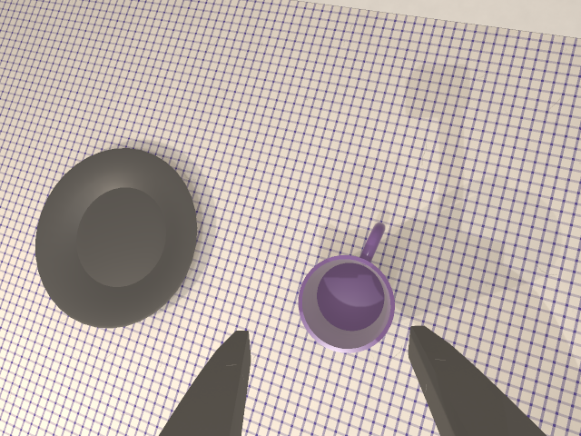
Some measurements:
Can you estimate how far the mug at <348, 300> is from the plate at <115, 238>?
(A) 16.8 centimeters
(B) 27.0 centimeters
(B)
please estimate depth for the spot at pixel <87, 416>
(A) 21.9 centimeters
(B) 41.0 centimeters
(B)
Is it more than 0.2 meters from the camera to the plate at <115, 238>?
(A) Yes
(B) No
(A)
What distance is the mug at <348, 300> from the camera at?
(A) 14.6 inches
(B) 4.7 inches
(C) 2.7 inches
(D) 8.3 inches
(A)
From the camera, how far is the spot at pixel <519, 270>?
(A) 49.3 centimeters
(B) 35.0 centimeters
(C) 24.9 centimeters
(B)
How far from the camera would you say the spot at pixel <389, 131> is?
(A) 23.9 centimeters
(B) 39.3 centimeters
(B)
